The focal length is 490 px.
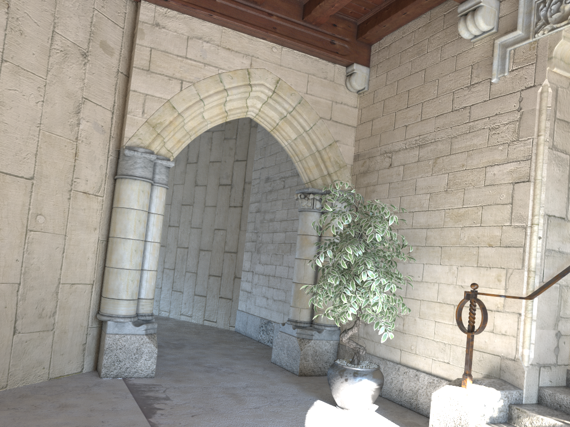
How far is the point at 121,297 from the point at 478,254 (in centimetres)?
259

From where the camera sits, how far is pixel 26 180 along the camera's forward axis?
3.19m

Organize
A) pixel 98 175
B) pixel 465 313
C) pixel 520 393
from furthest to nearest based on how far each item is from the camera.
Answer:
pixel 98 175 → pixel 465 313 → pixel 520 393

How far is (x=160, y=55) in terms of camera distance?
3.94 meters

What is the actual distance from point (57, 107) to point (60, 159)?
1.16 feet

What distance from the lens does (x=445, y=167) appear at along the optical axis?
367 cm

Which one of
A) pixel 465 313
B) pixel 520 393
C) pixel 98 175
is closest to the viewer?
pixel 520 393

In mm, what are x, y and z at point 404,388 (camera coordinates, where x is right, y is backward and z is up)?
(908, -3748, -1160)

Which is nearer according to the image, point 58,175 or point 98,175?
point 58,175

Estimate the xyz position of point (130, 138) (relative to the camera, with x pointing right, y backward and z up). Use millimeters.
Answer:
(-1200, -3831, 760)

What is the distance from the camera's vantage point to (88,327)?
3.79 metres

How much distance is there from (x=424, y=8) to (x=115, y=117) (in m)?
2.62

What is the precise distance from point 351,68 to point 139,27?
1940 millimetres

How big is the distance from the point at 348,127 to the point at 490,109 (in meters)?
1.62

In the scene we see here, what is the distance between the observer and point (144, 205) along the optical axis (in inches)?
151

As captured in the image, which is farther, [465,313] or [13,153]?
[465,313]

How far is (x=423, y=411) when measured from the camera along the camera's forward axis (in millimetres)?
3543

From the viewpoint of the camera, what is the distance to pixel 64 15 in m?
3.37

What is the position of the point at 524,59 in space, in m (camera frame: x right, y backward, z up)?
(1.53, -3.16, 1.14)

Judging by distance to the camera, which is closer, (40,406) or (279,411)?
(40,406)

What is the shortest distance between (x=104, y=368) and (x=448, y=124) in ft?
10.3

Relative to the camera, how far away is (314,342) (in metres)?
4.49

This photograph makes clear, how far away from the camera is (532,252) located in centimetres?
295
